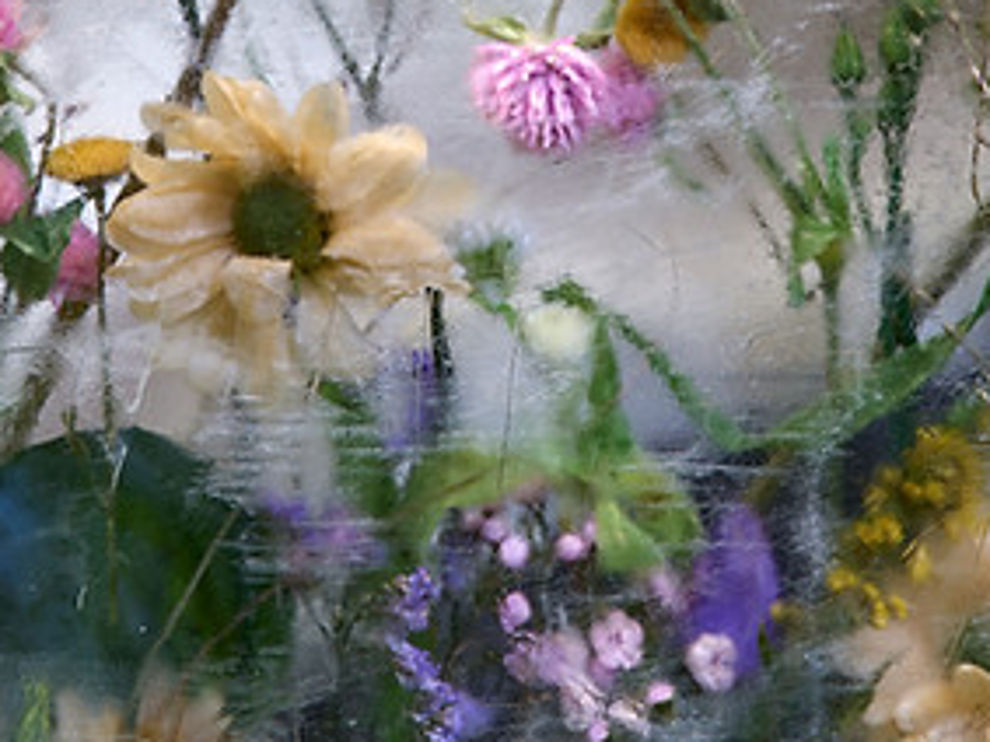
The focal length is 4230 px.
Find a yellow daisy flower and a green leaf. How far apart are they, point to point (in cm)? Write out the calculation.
Yellow daisy flower: pixel (278, 229), depth ≈ 74.5 cm
Green leaf: pixel (117, 565), depth ≈ 75.7 cm
Gap in the image plane ≈ 6.8 cm
Depth gap = 75.7 - 74.5 = 1.2 cm
Distance = sqrt(gap in the image plane^2 + depth gap^2) = sqrt(6.8^2 + 1.2^2) = 6.9 cm
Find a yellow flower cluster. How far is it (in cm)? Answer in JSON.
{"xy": [914, 516], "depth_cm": 75.8}
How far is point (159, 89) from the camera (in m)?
0.746
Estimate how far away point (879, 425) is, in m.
0.754
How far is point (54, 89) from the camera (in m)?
0.746
